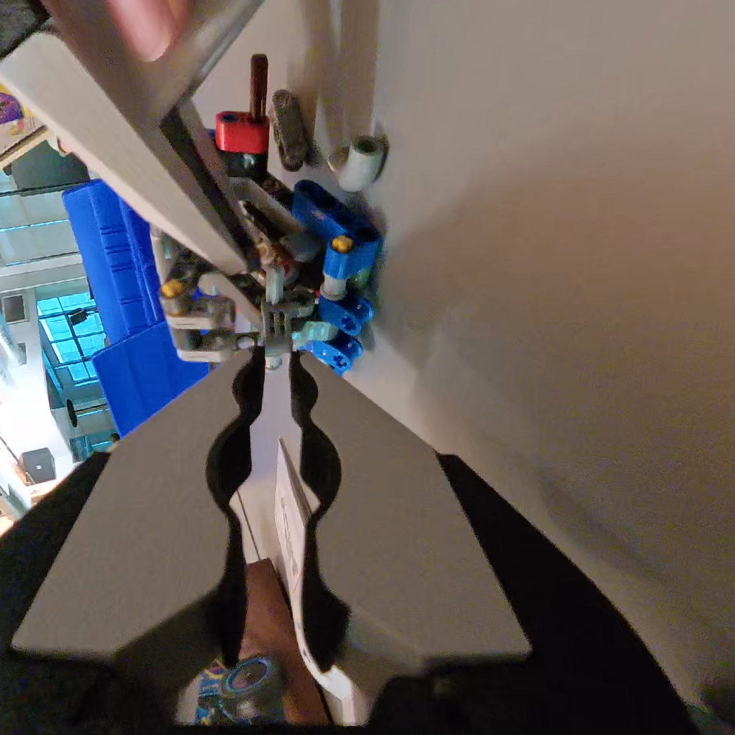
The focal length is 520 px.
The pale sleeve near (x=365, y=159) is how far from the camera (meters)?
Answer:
0.126 meters
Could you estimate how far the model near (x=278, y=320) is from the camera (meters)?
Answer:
0.144 meters
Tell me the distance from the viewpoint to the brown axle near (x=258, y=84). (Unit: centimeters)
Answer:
15.2 centimeters
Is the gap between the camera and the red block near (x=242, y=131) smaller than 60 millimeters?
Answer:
no
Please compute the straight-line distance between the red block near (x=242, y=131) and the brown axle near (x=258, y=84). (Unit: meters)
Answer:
0.016 meters
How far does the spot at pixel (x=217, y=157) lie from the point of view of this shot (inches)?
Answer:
5.4 inches
